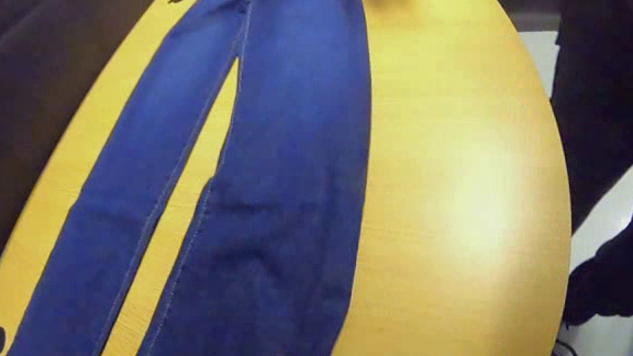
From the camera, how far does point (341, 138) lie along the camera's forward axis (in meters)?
0.303

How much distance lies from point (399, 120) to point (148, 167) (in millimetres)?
272

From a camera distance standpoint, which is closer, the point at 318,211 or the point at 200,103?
the point at 318,211

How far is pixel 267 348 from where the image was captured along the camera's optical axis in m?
0.217

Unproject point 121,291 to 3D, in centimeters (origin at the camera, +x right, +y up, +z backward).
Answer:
(-17.8, -12.4, -27.7)

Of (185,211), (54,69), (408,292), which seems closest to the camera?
(408,292)

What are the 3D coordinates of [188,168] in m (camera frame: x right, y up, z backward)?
(-0.130, 0.012, -0.341)

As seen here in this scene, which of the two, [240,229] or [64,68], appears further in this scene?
[64,68]

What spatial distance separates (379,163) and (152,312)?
23.8 centimetres

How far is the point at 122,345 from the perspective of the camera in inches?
9.52

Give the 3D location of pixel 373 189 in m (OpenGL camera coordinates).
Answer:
(0.045, -0.009, -0.273)

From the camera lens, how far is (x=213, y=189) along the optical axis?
311mm

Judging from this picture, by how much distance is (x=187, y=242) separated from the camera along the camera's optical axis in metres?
0.288

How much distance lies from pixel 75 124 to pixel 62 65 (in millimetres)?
130

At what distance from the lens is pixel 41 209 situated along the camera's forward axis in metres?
0.402

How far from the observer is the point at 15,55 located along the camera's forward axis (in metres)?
0.379

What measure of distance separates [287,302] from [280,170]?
0.125 m

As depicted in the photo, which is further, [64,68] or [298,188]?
[64,68]

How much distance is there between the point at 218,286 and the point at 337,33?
1.069ft

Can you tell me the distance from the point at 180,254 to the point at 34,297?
24.2cm

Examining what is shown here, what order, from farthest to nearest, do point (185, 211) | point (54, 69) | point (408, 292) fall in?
point (54, 69)
point (185, 211)
point (408, 292)

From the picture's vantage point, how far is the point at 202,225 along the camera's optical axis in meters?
0.293

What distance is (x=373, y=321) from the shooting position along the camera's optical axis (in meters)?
0.220
